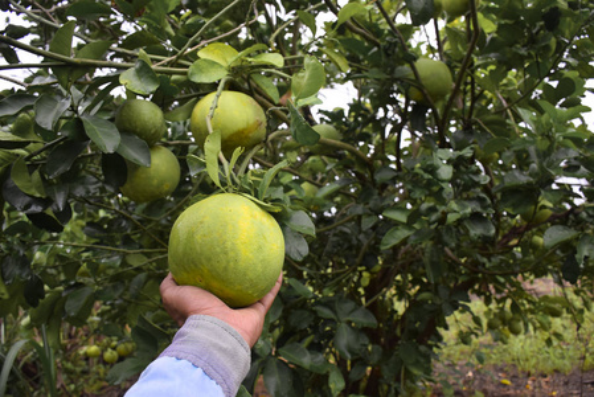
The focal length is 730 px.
depth of the green leaf seen at (213, 155)
Answer in inches. Number only.
Answer: 36.8
distance camera the unripe fruit seen at (229, 121)
Answer in inches. Number only.
Answer: 44.1
Does point (0, 4) lie farther from the camera than the citrus fruit held in hand seen at (226, 249)?
Answer: yes
So how far away from us is point (72, 64) in this picture? Answer in inches. Number only.
Answer: 41.7
